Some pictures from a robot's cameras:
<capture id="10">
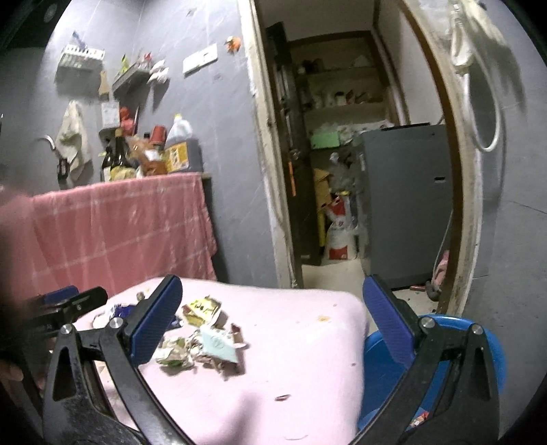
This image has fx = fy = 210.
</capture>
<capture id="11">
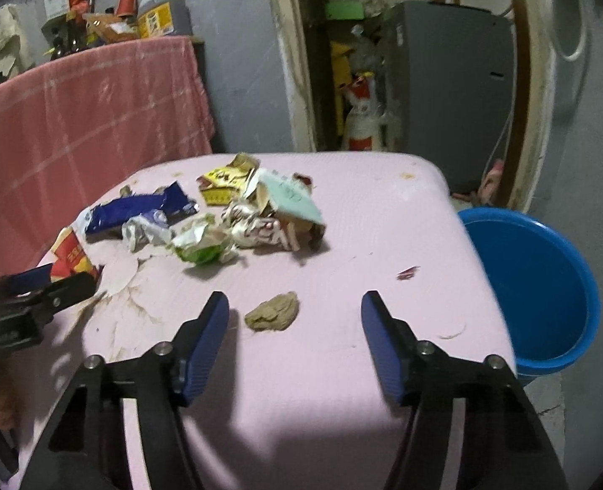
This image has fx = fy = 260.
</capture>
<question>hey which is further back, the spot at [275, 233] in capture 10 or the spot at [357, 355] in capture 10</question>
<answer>The spot at [275, 233] in capture 10</answer>
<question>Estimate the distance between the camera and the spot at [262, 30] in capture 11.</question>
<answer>46.5cm</answer>
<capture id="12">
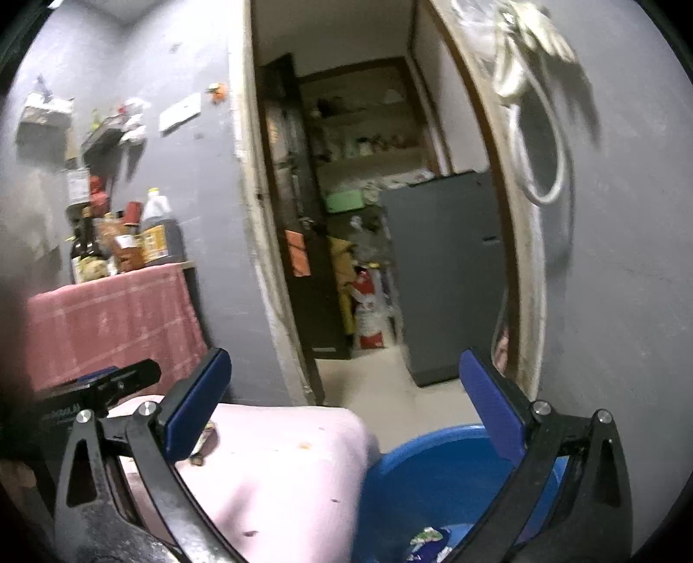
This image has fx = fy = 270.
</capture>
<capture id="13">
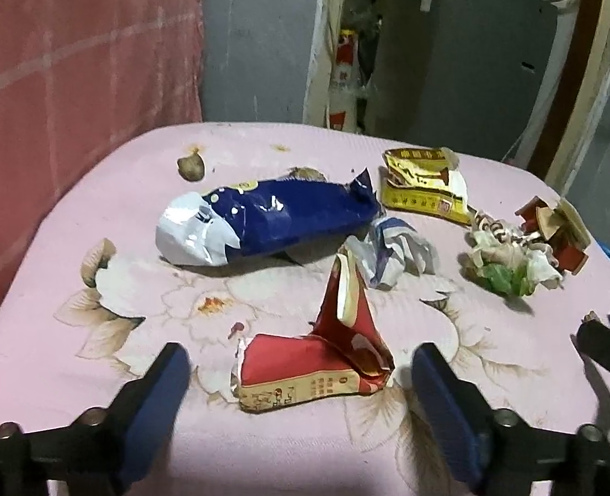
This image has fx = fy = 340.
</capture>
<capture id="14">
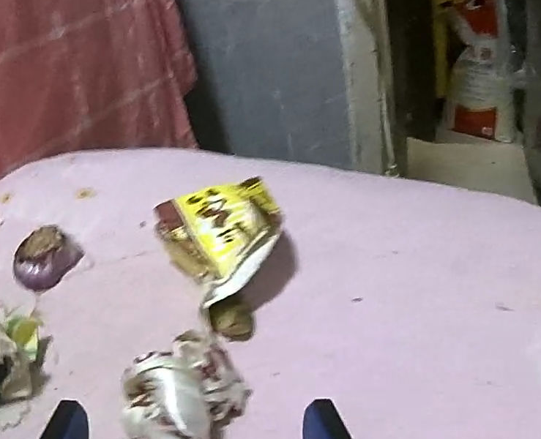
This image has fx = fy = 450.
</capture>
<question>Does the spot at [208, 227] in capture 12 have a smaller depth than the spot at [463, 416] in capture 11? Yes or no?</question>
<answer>No</answer>
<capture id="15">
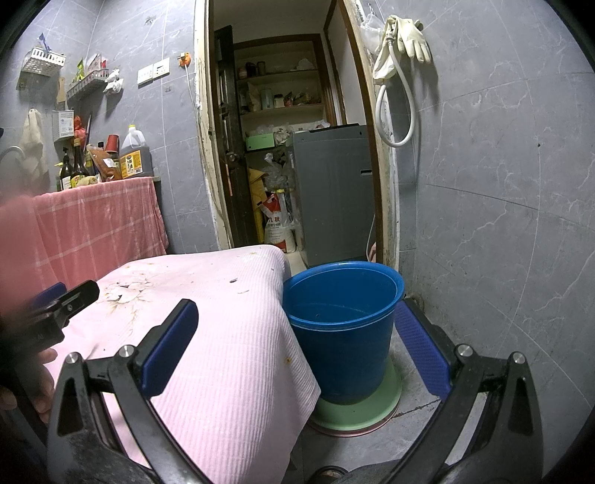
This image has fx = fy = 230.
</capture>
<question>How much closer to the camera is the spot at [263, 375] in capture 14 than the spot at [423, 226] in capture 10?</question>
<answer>70.1cm</answer>
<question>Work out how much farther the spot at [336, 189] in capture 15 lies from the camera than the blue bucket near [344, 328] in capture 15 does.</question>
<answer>90.7cm</answer>
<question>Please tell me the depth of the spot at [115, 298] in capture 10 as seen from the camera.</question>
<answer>33.6cm</answer>
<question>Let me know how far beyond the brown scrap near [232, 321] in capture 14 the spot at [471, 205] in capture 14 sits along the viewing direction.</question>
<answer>5.0cm</answer>
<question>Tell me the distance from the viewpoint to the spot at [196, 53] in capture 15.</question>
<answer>68.1cm</answer>
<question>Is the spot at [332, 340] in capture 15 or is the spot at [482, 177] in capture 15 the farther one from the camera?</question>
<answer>The spot at [482, 177] in capture 15</answer>
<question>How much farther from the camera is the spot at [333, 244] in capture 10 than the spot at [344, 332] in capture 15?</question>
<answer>121.7cm</answer>
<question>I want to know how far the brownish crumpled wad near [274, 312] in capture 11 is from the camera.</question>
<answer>12.0cm</answer>
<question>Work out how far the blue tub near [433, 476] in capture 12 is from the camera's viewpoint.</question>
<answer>31.1cm</answer>
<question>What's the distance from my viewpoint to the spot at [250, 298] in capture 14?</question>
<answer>18.2cm</answer>
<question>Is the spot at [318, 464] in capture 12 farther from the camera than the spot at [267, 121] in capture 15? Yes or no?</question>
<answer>No</answer>
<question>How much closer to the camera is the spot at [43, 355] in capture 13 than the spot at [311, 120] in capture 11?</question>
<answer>54.1cm</answer>
